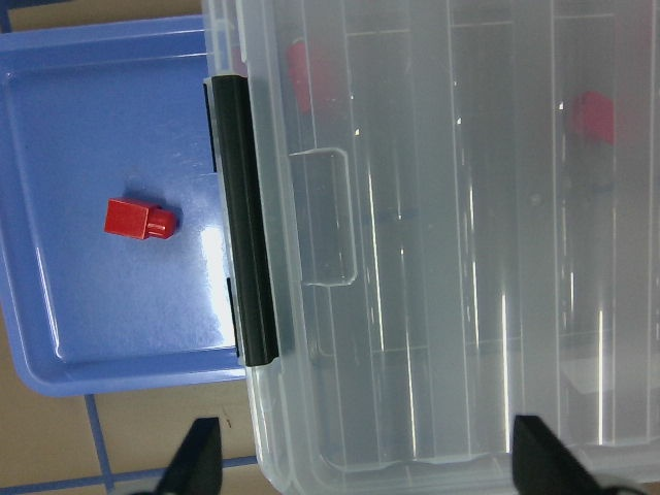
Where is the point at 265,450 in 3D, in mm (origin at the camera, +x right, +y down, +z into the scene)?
(-45, 134, 315)

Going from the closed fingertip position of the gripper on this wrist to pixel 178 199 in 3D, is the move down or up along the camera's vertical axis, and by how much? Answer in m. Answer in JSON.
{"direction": "up", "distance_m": 0.104}

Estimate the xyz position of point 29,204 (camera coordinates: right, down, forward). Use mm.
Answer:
(-292, -41, 456)

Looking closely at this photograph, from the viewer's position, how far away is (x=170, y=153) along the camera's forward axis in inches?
17.80

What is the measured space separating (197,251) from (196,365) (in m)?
0.114

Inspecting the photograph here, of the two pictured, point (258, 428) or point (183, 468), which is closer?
point (183, 468)

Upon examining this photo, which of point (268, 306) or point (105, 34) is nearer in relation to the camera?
point (268, 306)

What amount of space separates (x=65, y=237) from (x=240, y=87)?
287 mm

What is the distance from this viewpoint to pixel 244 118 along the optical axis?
285 mm

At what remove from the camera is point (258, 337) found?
0.300 metres

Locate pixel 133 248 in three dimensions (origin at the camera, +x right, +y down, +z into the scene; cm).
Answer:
(-19.6, 0.1, 46.5)

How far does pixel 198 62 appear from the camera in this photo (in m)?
0.440

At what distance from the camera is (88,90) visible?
0.442 meters

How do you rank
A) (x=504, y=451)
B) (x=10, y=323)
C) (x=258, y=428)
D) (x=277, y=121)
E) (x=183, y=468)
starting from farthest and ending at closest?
(x=10, y=323)
(x=504, y=451)
(x=258, y=428)
(x=277, y=121)
(x=183, y=468)

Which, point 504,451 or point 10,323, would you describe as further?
point 10,323

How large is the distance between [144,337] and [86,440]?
133mm

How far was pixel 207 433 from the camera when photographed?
133 millimetres

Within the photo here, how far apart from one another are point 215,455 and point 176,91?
38.5 cm

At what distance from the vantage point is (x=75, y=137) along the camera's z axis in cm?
44.8

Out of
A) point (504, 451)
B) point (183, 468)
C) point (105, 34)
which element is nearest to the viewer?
point (183, 468)

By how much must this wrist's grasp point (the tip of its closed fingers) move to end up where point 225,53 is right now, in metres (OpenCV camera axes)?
(-0.076, -0.173, 0.120)

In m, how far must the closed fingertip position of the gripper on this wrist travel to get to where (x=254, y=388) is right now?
0.165

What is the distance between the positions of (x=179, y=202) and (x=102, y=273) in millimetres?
105

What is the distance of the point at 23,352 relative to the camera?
45.6cm

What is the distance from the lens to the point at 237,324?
0.310 metres

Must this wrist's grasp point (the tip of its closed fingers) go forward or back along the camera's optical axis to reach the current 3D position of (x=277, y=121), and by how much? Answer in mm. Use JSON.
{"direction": "forward", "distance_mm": 130}

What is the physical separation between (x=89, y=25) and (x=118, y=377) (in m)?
0.334
